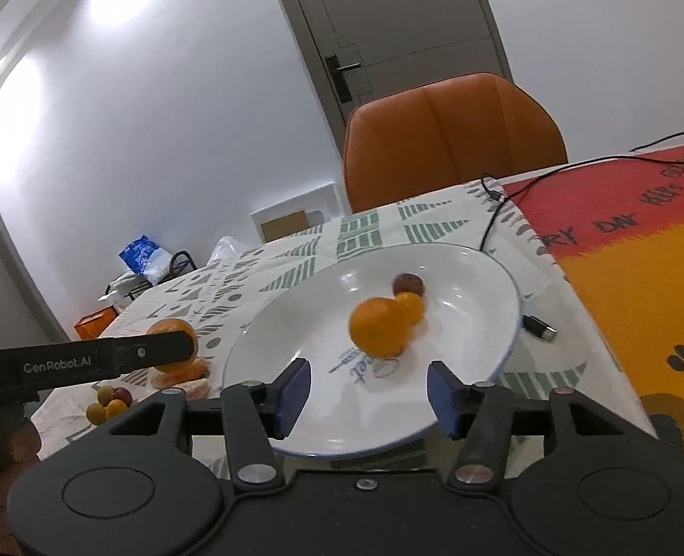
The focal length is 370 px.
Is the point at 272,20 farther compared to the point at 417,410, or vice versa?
the point at 272,20

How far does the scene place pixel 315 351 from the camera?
28.5cm

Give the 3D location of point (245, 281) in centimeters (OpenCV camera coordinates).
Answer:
(-12.7, 0.4, 47.8)

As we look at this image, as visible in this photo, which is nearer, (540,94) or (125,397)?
(125,397)

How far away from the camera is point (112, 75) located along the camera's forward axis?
1.508m

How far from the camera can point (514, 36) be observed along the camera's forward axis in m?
1.157

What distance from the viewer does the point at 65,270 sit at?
7.032ft

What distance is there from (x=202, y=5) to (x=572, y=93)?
5.440ft

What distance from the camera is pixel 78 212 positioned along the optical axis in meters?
1.921

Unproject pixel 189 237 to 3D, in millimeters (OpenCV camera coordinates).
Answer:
(-848, -223, 1932)

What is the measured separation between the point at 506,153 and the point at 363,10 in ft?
3.740

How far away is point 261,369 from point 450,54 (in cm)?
162.6

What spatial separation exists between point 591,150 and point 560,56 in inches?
13.25

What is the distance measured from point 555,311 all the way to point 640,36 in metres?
0.809

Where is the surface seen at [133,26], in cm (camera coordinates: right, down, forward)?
(-112.4, -131.3, 137.5)

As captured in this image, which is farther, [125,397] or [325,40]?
[325,40]

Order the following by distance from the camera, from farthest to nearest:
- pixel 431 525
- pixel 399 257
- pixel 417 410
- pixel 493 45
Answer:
pixel 493 45 > pixel 399 257 > pixel 417 410 > pixel 431 525

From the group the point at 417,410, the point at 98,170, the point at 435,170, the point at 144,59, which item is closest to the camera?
the point at 417,410

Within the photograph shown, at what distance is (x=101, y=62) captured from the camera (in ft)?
4.820

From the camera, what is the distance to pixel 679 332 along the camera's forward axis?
0.161 meters

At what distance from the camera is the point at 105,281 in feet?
7.018

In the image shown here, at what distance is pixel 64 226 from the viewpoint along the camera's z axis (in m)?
1.974

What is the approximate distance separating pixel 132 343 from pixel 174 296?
436mm
